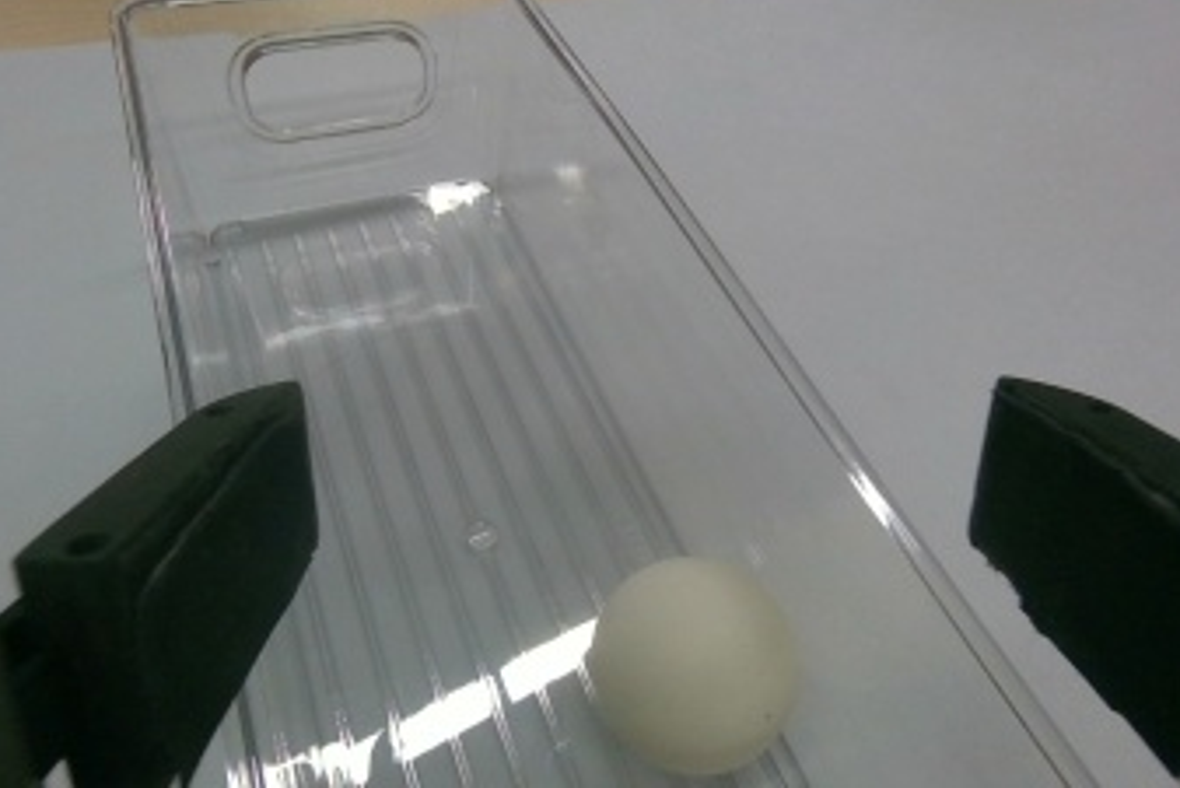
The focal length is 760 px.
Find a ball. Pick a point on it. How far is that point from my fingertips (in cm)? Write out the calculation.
Where the fingertips would meet: pixel (632, 418), depth ≈ 11.4 cm
Ball: pixel (691, 663), depth ≈ 13.9 cm
Ahead = object depth - fingertip depth = 13.9 - 11.4 = 2.5 cm
Right of the fingertips ≈ 1.3 cm
Down from the fingertips ≈ 4.7 cm
Straight-line distance = sqrt(ahead^2 + right^2 + down^2) = sqrt(2.5^2 + 1.3^2 + 4.7^2) = 5.5 cm
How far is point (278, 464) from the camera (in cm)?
8.1
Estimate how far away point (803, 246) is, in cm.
26.3
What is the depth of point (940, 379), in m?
0.24
